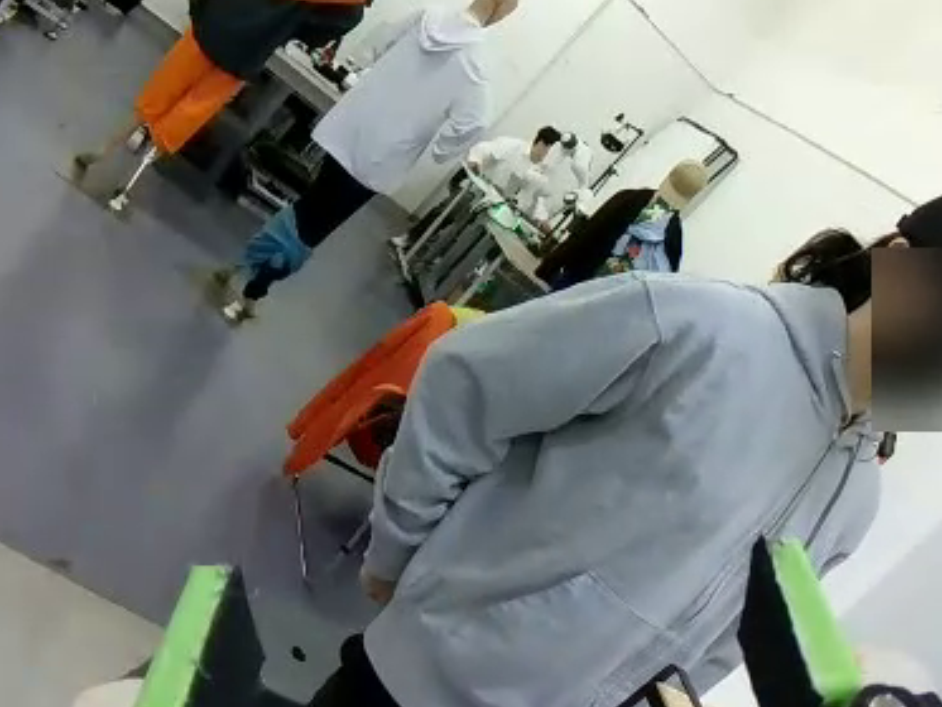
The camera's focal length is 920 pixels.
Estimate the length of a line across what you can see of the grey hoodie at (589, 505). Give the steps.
True size ≈ 55.0 cm
Edges: (394, 598), (844, 384)
Size in the image = √((844 - 394)² + (598 - 384)²) = 498 px
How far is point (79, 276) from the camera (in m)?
2.96
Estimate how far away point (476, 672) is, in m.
0.91
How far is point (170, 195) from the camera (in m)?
4.04
